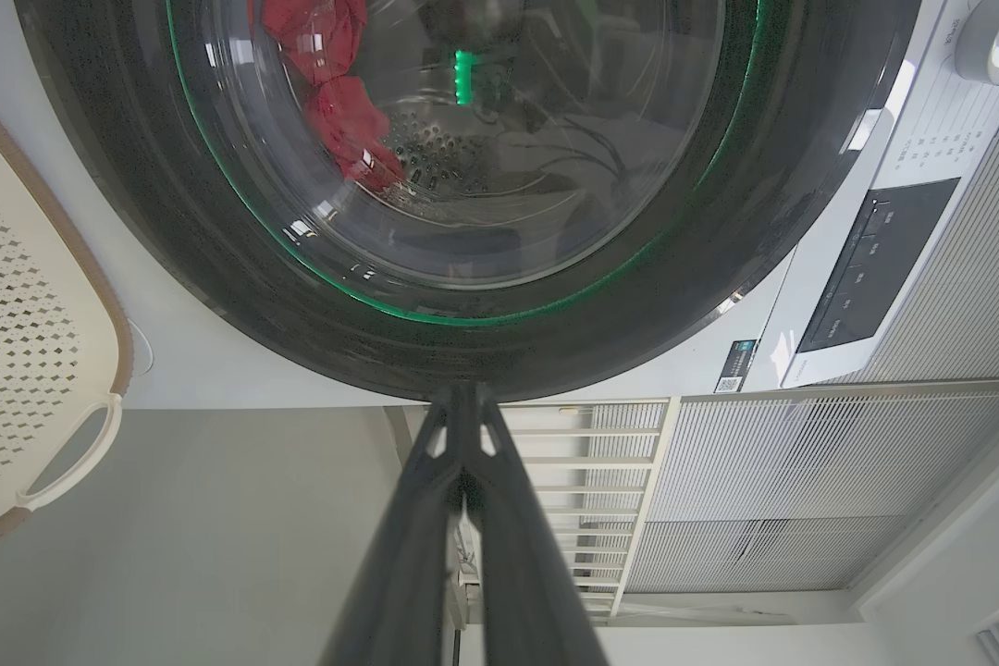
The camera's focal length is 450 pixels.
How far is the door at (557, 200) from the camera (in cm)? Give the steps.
True span ≈ 47.1 cm
Opposite edges: (107, 200), (830, 200)
Span in pixels = 830 - 107 = 723 px
Depth = focal length * true span / span in pixels = 450 * 47.1 / 723 = 29.3 cm
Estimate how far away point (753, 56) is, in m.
0.254
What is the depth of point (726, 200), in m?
0.296
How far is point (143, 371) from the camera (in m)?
0.445
